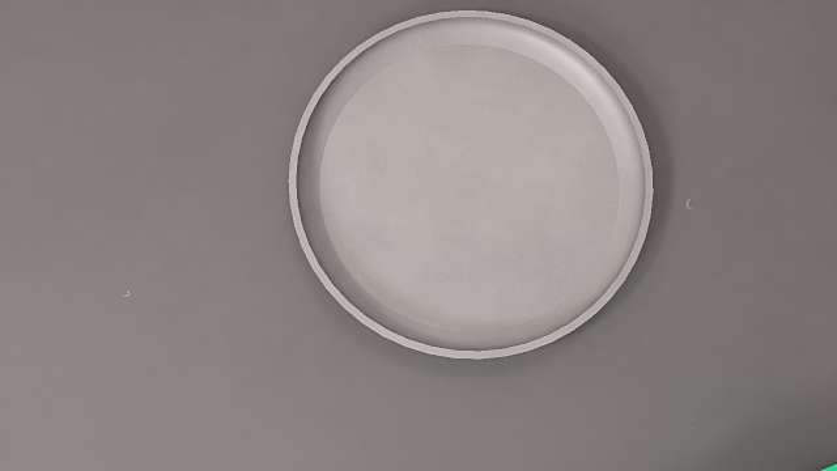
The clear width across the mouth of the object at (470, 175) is 5.4 inches.
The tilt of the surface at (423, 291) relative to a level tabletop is 0°.
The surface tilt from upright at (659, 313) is 90°.
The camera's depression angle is 77°.
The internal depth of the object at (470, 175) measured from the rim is 0.3 inches.
